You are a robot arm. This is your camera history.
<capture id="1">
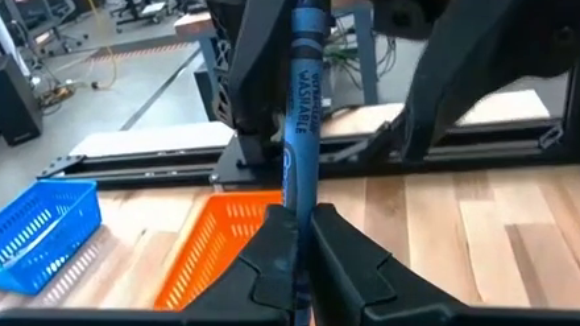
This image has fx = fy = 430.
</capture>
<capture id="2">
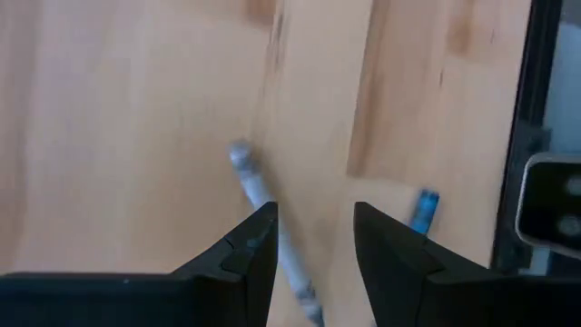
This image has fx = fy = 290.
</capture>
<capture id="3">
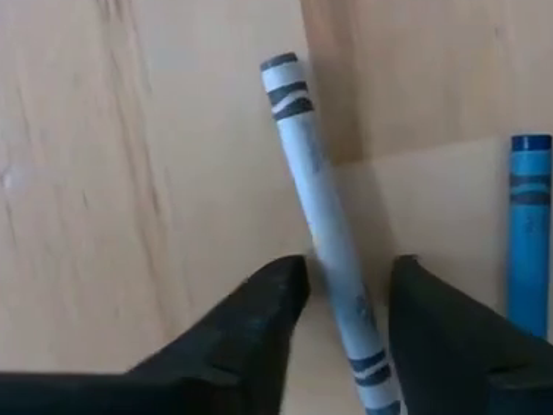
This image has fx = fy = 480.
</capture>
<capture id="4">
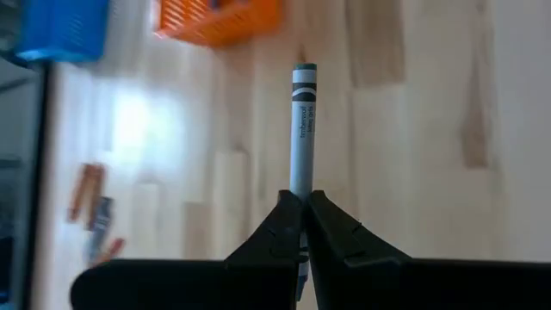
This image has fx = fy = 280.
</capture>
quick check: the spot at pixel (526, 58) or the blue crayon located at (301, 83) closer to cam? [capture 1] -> blue crayon located at (301, 83)
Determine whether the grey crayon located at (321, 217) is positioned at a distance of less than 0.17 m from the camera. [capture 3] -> yes
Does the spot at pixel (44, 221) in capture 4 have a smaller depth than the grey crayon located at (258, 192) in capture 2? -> no
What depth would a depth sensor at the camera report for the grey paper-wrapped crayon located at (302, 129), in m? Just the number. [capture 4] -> 0.098
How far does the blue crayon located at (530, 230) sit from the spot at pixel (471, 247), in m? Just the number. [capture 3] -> 0.010
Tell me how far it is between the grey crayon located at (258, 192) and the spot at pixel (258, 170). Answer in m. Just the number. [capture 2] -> 0.009
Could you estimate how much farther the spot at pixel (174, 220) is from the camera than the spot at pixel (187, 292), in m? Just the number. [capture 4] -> 0.265
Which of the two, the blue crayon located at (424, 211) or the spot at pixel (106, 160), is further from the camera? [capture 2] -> blue crayon located at (424, 211)
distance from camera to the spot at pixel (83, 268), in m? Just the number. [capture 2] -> 0.108
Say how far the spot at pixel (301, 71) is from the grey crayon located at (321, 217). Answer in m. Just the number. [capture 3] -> 0.025
